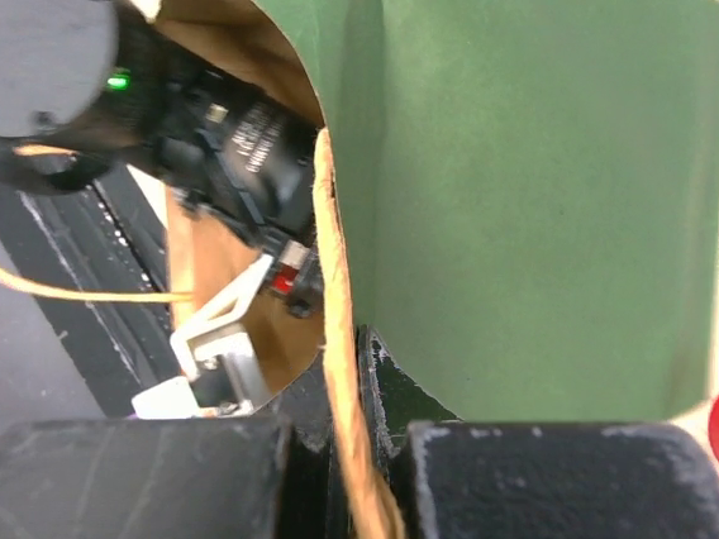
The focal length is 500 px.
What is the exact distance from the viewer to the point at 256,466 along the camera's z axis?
32 millimetres

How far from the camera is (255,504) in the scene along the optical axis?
0.030 metres

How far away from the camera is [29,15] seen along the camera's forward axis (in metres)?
0.124

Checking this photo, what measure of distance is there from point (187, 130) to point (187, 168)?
0.017m

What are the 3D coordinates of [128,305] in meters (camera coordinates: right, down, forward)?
(-0.221, 0.035, 0.476)

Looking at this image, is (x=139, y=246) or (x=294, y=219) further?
(x=139, y=246)

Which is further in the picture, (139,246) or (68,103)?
(139,246)

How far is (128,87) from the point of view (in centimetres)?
13.8

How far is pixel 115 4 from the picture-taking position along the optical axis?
127mm

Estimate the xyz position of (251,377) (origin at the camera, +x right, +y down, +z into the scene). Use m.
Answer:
(-0.044, 0.044, 0.202)

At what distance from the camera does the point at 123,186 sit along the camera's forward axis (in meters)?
0.476

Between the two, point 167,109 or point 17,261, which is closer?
point 167,109

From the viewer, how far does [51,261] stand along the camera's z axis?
482 mm

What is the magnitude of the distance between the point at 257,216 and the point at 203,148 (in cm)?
3.4

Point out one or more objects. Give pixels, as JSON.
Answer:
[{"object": "bag", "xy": [531, 180]}]

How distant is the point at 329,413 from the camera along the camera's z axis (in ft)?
0.271

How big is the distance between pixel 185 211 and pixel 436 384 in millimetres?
141

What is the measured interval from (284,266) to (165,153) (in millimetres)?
65
